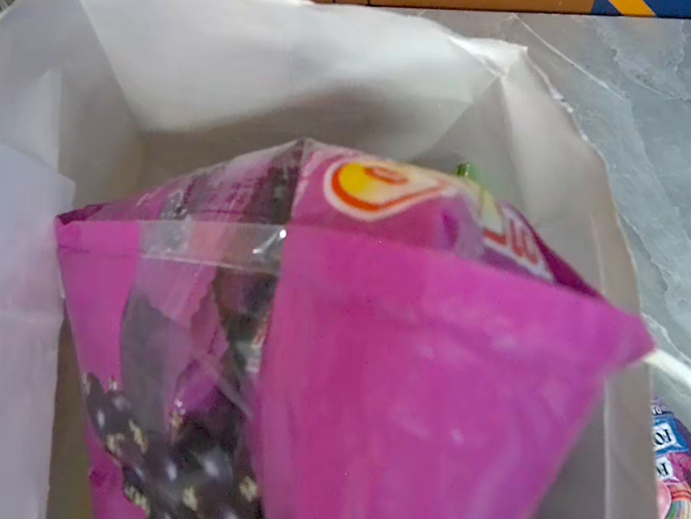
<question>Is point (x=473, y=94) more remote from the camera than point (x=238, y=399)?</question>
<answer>yes</answer>
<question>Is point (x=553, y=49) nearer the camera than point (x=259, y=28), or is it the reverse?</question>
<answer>point (x=259, y=28)</answer>
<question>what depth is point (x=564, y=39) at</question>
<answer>approximately 19 inches</answer>
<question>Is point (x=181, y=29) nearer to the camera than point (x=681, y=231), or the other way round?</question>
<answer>point (x=181, y=29)</answer>
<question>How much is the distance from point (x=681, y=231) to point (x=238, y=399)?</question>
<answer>approximately 16 inches</answer>
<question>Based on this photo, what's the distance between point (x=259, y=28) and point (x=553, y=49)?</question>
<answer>approximately 15 inches</answer>
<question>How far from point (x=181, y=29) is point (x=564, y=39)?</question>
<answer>approximately 16 inches</answer>
